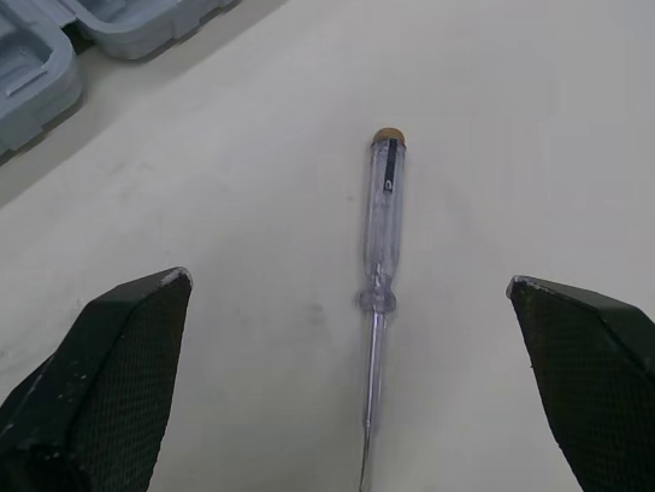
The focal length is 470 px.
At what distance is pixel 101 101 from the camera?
7.09 inches

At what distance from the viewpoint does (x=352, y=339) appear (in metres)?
0.161

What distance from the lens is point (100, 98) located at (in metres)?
0.181

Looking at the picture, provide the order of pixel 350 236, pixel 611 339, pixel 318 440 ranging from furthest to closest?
pixel 350 236 > pixel 318 440 > pixel 611 339

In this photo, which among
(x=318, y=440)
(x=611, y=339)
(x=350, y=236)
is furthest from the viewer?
(x=350, y=236)

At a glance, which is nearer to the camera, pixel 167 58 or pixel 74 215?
pixel 74 215

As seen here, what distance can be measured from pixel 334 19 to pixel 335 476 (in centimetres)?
18.4

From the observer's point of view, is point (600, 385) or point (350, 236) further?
point (350, 236)

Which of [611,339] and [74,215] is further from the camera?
[74,215]

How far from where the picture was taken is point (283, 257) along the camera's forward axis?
0.555 feet

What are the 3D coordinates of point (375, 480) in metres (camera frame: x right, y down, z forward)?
(0.015, 0.072, 0.143)

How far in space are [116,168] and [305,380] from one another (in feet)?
0.341

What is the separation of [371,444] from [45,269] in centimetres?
12.4

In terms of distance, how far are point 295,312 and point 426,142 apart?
0.290 feet

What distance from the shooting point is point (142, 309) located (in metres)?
0.073

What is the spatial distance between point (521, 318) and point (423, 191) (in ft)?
0.307

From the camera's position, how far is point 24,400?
56 millimetres

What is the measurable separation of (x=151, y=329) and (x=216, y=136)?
0.398 ft

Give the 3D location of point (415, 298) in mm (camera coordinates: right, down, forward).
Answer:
(32, 19, 169)

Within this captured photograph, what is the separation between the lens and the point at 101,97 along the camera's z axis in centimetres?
18.1

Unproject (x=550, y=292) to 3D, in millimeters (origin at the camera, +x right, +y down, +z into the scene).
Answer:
(41, 9, 86)

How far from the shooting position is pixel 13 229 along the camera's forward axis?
0.160 m

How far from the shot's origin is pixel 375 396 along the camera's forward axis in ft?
0.506
